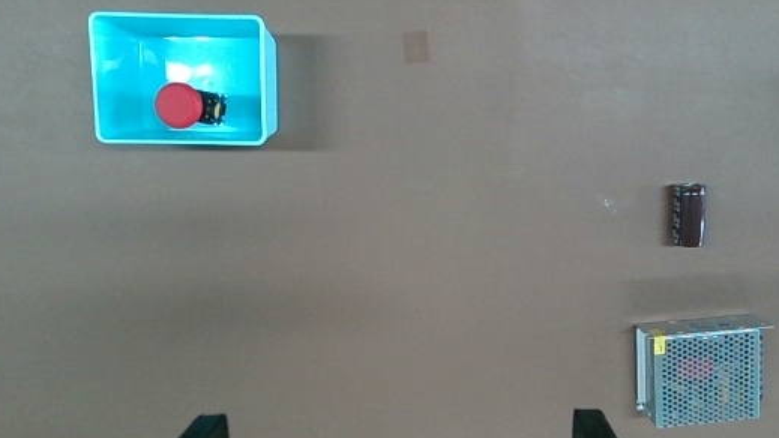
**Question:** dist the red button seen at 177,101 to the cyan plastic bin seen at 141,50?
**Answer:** They're about 11.3 cm apart.

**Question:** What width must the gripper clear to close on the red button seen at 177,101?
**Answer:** 3.9 cm, roughly.

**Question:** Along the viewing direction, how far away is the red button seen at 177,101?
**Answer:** It's roughly 48.2 cm from the lens.

